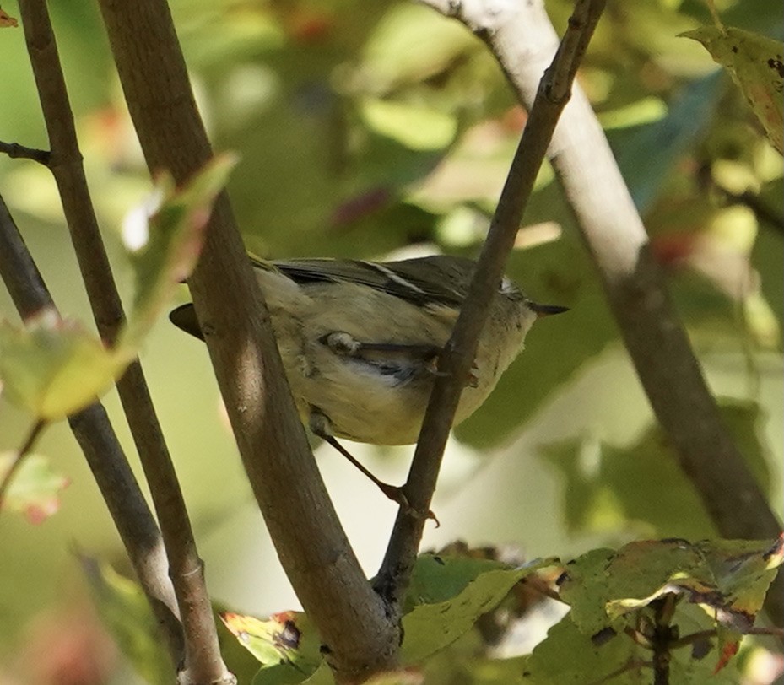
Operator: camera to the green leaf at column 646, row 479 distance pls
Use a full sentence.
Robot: The camera sees the green leaf at column 646, row 479 at a depth of 45.1 cm.
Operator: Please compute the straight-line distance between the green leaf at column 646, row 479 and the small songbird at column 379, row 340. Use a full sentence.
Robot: distance from the green leaf at column 646, row 479 to the small songbird at column 379, row 340 is roughly 7.4 cm
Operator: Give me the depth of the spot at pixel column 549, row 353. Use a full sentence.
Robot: The distance from the camera to the spot at pixel column 549, row 353 is 45.9 cm.
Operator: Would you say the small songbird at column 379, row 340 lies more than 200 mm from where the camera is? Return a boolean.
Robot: True
